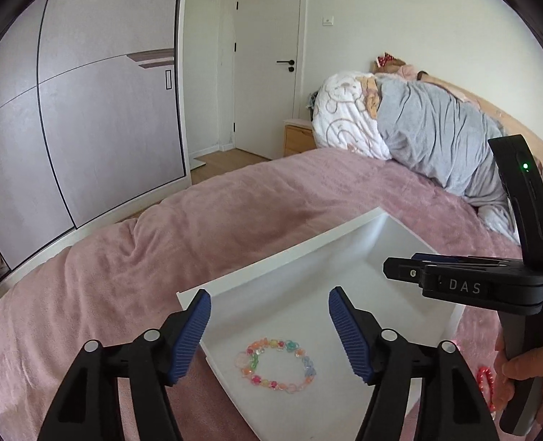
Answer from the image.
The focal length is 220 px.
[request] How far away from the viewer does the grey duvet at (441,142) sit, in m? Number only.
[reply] 0.626
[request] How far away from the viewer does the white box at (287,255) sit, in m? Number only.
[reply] 0.209
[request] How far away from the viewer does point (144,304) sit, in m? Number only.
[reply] 0.237
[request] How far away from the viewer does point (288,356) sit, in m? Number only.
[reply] 0.216
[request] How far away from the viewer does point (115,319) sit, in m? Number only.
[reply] 0.209
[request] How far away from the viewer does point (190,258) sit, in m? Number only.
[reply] 0.295
